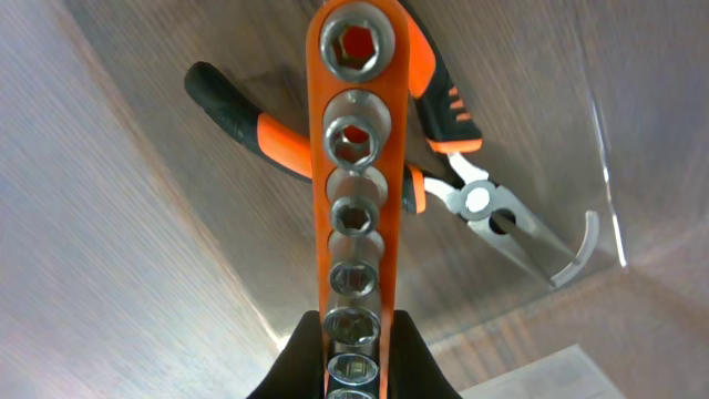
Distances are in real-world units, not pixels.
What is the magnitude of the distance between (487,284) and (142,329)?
0.518 ft

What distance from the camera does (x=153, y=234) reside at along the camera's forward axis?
0.148 metres

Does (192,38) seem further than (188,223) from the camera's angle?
No

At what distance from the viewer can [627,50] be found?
0.136 m

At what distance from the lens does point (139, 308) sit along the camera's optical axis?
0.157 metres

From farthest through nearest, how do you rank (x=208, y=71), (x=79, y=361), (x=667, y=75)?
(x=79, y=361) > (x=667, y=75) > (x=208, y=71)

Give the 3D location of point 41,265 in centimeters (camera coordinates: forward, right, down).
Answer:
(14.9, -13.0, 2.8)

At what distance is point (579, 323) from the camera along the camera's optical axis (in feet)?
0.570

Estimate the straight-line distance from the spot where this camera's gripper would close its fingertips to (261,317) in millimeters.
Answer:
81

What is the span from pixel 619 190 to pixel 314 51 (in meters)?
0.155

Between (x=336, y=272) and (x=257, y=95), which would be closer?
(x=336, y=272)

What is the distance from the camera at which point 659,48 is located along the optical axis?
137 mm

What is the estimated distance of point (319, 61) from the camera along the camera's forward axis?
0.060 metres

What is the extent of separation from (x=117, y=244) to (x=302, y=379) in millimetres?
125

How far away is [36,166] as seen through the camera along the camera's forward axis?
0.449ft

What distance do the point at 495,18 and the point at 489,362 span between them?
6.12 inches

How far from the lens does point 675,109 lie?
0.145 meters

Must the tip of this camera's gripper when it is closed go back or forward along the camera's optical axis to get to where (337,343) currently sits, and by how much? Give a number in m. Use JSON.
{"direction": "back", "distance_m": 0.018}

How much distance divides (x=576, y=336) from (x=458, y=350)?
0.060 m

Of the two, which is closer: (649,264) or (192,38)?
(192,38)

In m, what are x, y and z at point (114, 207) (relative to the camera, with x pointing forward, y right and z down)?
(0.143, -0.095, 0.004)

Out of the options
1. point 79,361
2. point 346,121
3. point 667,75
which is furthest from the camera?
point 79,361

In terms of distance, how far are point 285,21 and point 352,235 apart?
93 mm

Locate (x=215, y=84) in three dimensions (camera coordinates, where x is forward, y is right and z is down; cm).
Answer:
(11.9, -4.5, -3.8)

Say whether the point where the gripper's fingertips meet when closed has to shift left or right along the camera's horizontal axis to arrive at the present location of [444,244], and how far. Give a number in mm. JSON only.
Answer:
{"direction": "right", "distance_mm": 41}

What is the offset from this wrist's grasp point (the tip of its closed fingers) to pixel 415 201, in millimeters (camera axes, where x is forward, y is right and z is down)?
(37, 24, -34)

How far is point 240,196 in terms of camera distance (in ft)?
0.476
